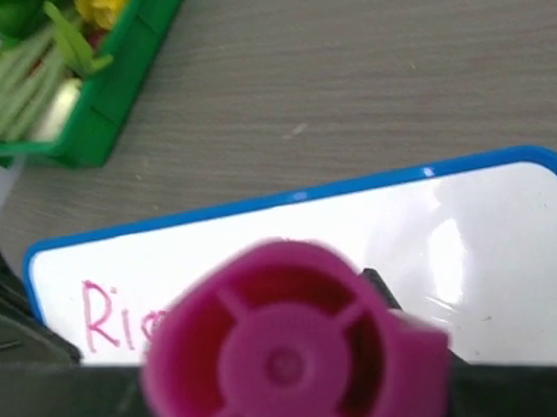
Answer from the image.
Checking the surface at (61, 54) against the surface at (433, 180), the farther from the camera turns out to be the surface at (61, 54).
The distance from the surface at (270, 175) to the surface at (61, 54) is 29 cm.
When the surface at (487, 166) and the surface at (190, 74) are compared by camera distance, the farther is the surface at (190, 74).
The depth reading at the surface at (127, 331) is 30 cm.
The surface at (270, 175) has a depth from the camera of 47 cm.
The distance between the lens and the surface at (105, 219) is 58 cm.
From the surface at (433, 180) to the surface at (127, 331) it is 18 cm.
